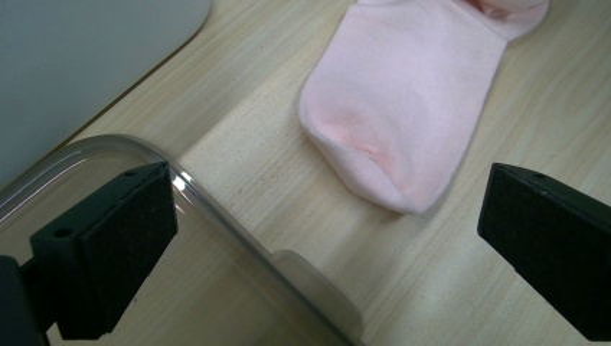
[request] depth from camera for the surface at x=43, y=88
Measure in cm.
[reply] 11.1 centimetres
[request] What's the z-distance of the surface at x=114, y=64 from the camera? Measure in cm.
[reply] 12.9 centimetres
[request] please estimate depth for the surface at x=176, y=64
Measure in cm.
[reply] 15.5 centimetres
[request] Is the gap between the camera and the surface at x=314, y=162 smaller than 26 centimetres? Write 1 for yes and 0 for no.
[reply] 1
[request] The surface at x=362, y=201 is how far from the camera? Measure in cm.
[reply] 13.7 centimetres
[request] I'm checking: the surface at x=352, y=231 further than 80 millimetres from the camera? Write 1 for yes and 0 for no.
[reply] 1
